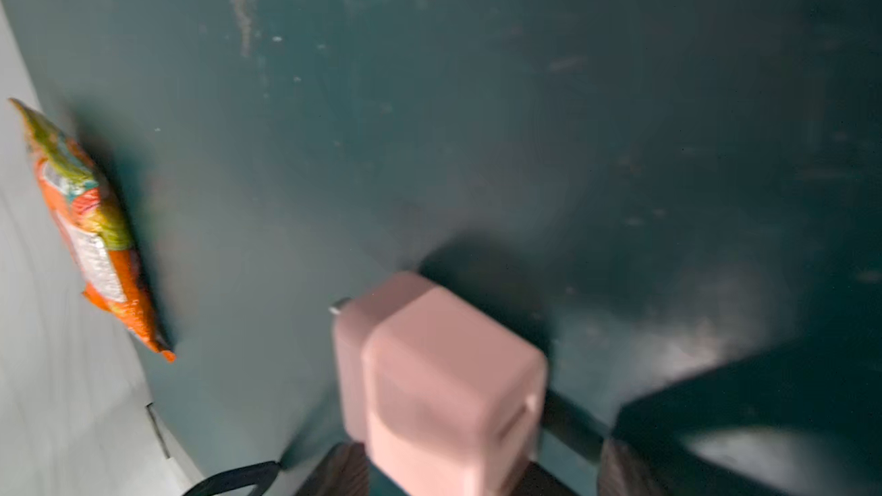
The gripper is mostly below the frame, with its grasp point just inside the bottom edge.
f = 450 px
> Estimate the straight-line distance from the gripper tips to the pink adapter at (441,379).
I estimate 0.022 metres.
